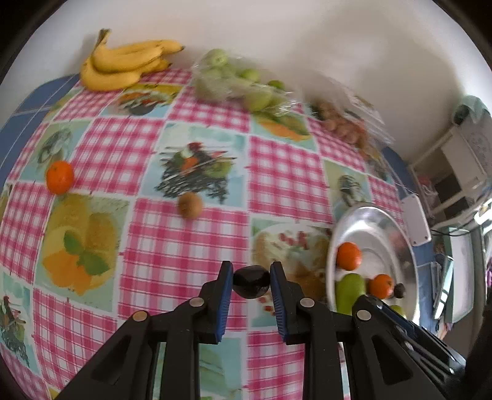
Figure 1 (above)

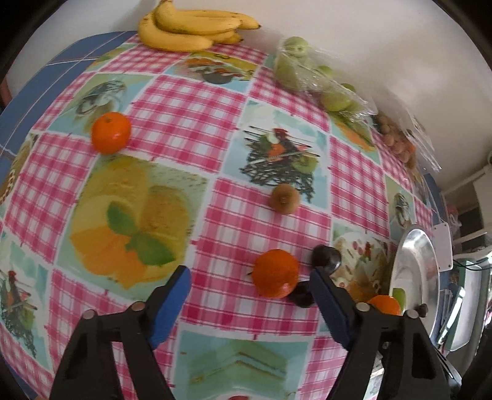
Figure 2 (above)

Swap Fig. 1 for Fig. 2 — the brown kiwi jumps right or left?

right

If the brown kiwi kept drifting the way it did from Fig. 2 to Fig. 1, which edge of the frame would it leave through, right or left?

left

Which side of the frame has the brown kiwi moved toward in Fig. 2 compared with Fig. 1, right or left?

right

